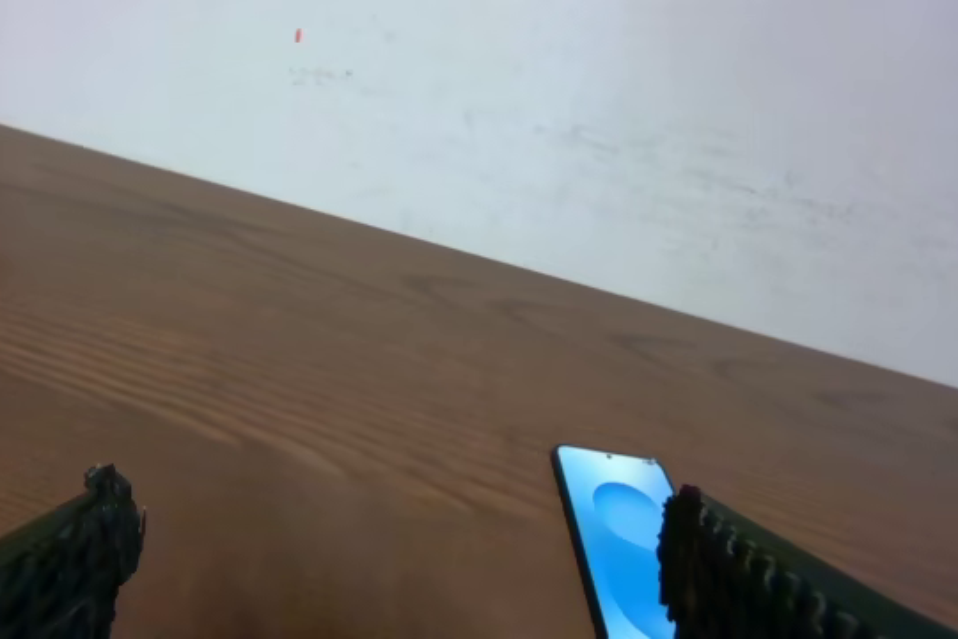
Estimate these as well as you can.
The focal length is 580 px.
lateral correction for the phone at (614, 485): 0.131 m to the right
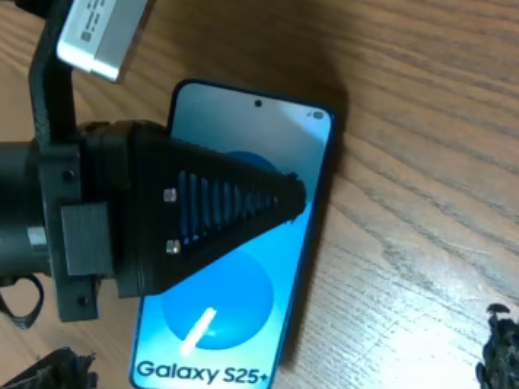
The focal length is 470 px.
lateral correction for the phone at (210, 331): 0.028 m to the left
